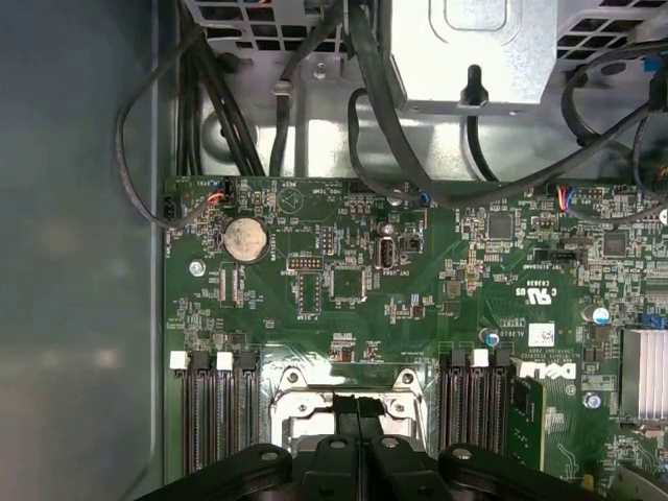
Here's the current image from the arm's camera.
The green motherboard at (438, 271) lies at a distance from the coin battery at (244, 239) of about 95 mm.
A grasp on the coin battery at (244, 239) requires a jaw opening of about 23 mm.
